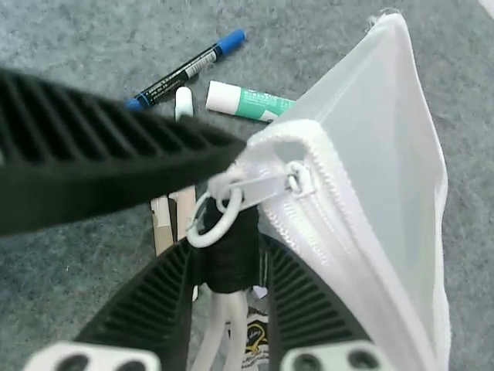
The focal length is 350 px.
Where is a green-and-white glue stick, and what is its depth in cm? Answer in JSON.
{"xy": [230, 100], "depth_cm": 24.1}
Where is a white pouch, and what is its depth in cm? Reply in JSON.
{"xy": [371, 262], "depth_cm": 13.5}
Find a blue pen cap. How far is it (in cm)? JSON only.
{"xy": [232, 42], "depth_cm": 26.4}
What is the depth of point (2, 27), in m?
0.238
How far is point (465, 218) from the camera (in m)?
0.276
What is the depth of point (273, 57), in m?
0.277
